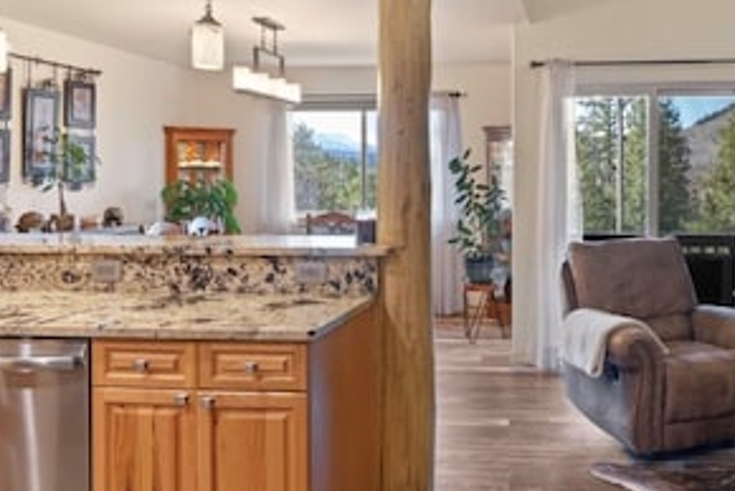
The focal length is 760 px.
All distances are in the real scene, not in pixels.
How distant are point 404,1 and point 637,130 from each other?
281 centimetres

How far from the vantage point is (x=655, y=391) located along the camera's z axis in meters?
3.37

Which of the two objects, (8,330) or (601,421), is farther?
(601,421)

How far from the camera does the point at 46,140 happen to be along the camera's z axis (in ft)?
20.8

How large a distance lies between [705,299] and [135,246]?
359 centimetres

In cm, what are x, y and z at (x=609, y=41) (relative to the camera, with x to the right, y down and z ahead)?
(166, -140, 493)

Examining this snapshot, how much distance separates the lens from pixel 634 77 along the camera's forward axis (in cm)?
493

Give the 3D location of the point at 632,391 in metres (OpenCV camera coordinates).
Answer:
(1.23, 0.68, 3.41)

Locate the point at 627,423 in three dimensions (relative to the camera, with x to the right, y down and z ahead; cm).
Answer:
(121, 83, 342)

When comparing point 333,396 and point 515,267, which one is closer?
point 333,396

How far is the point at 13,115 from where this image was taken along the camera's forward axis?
6.08 metres

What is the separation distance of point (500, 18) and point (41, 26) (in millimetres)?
3431

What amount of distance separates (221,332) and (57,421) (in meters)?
0.59

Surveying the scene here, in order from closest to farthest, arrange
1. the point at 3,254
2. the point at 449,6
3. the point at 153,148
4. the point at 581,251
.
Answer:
1. the point at 3,254
2. the point at 581,251
3. the point at 449,6
4. the point at 153,148

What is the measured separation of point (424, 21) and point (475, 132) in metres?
4.58

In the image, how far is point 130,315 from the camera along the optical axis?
275 cm

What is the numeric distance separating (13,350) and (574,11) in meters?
3.91

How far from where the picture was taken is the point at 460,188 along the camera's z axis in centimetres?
652

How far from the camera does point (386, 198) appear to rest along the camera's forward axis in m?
2.97

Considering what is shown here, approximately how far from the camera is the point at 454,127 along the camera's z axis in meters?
7.33

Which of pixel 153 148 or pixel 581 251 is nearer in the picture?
pixel 581 251

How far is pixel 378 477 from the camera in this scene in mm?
3056

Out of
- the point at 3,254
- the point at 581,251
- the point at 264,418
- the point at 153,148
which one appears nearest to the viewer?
the point at 264,418
